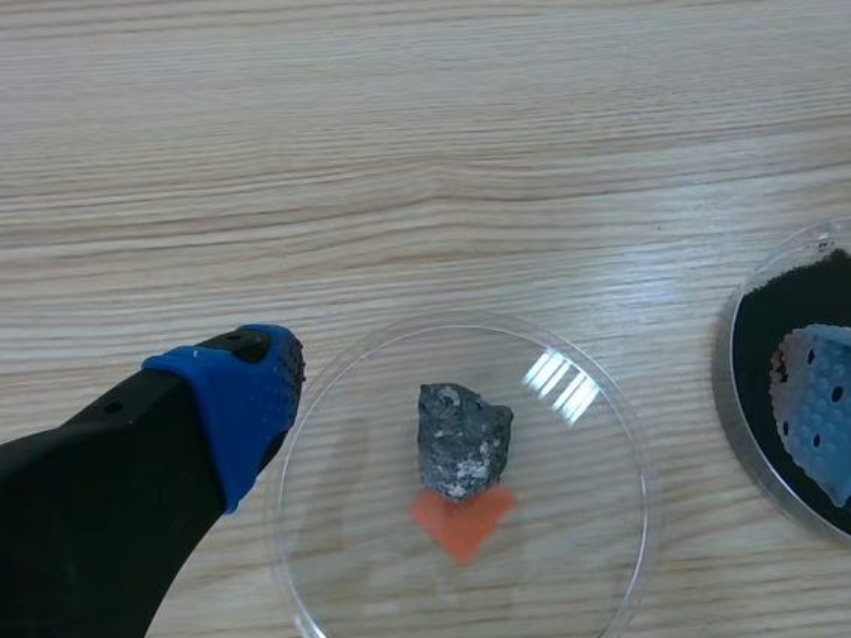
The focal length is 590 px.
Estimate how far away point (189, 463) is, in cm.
8.3
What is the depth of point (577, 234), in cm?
17.3
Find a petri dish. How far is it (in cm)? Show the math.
Location: (411, 622)
Edge pixels: (269, 506), (656, 506)
Apparent span = 656 − 269 = 387 px
Real span ≈ 9.8 cm
Depth = focal length × real span / apparent span = 590 × 9.8 / 387 = 14.9 cm
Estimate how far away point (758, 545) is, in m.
0.15
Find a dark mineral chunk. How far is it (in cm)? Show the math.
Location: (466, 431)
Edge pixels: (462, 499), (466, 389)
Apparent span = √((466 − 462)² + (499 − 389)²) = 110 px
Real span ≈ 2.6 cm
Depth = focal length × real span / apparent span = 590 × 2.6 / 110 = 13.9 cm
